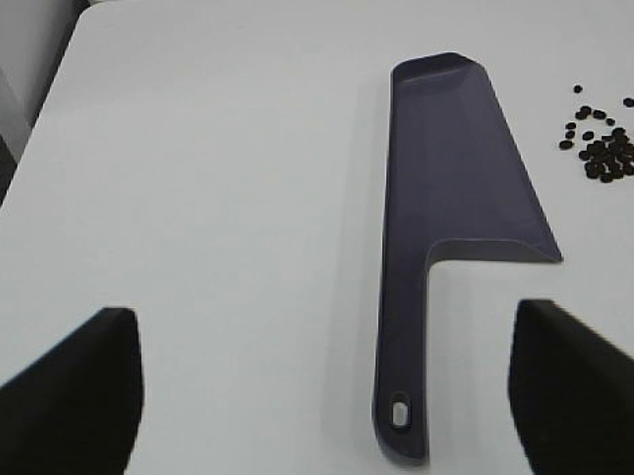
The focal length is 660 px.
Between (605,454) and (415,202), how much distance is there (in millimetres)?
376

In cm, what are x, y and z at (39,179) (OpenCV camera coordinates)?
(-21.2, -4.5, 51.1)

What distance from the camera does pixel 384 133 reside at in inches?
20.15

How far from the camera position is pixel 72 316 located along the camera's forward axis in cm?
43.4

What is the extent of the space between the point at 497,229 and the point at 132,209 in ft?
0.84

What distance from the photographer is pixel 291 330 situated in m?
0.41

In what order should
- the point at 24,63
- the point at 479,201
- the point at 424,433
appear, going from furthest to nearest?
the point at 24,63 > the point at 479,201 > the point at 424,433

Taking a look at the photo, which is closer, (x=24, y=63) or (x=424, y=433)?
(x=424, y=433)

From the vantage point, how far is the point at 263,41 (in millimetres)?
594

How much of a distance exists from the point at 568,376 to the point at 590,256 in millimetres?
358

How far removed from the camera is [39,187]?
0.51 m

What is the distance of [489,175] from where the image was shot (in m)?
0.47

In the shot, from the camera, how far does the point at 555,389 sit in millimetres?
104

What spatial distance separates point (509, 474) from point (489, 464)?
0.41 inches

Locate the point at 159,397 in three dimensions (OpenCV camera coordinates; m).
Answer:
(-0.091, 0.092, 0.396)

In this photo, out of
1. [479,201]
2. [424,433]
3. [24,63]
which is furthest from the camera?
[24,63]

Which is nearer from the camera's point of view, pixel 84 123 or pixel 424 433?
pixel 424 433

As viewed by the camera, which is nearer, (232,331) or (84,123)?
(232,331)

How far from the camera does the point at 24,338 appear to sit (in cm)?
42.8

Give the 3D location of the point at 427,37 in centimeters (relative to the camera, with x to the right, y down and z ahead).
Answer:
(9.8, -17.9, 57.9)

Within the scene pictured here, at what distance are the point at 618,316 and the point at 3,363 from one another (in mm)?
371

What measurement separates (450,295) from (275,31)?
0.32 m

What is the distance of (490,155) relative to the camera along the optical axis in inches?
19.03
